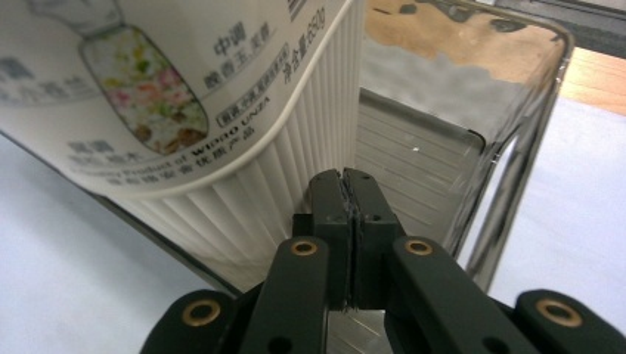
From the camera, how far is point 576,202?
0.171 meters

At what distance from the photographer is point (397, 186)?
0.600ft

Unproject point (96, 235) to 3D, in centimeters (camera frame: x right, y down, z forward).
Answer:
(-12.2, 3.3, 18.1)

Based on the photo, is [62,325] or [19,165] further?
[19,165]

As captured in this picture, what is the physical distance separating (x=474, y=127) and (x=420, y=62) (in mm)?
52

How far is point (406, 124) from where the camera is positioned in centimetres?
20.2

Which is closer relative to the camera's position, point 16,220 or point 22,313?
point 22,313

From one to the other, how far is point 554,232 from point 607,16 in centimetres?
146.5

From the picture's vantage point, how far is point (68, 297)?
165 millimetres

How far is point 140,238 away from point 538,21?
220 millimetres

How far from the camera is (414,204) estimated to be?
177 millimetres

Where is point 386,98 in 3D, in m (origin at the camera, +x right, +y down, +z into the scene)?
(0.049, -0.052, 0.212)

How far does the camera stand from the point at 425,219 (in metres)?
0.173

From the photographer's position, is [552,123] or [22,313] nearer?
[22,313]

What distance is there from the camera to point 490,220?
0.102 metres

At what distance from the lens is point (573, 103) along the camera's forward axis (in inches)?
7.96

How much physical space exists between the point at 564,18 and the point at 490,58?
54.62 inches

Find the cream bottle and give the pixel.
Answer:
(183, 111)
